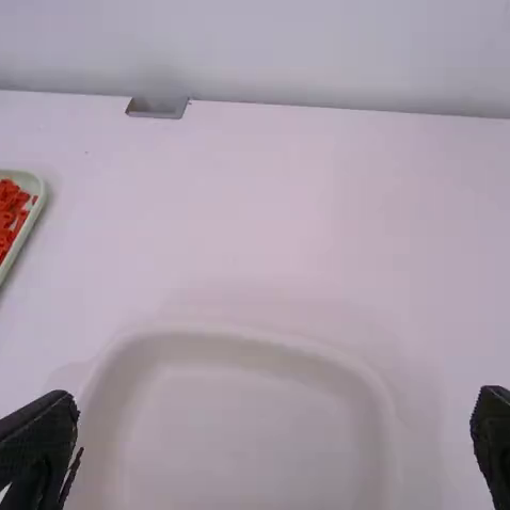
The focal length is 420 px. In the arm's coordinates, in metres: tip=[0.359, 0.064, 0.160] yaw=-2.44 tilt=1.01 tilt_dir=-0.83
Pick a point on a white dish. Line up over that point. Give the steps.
White dish: at (242, 426)
Where the gripper would land: (296, 479)
Gap right in the picture ≈ -0.034 m
Gap up in the picture ≈ 0.031 m
Picture right, in the arm's axes = (cos(yaw), sin(yaw)) = (cos(-2.44), sin(-2.44)) = (-0.764, -0.645)
Picture up, in the arm's axes = (-sin(yaw), cos(yaw)) = (0.645, -0.764)
Move = gap right × picture right + gap up × picture up = -0.034 × (-0.764, -0.645) + 0.031 × (0.645, -0.764) = (0.046, -0.002) m
New position = tip + move = (0.359, 0.064) + (0.046, -0.002) = (0.405, 0.062) m
Length of the move = √(0.046² + (-0.002)²) = 0.046 m
Lined up before moving (within 0.02 m)? 0.046 ≥ 0.02, so no
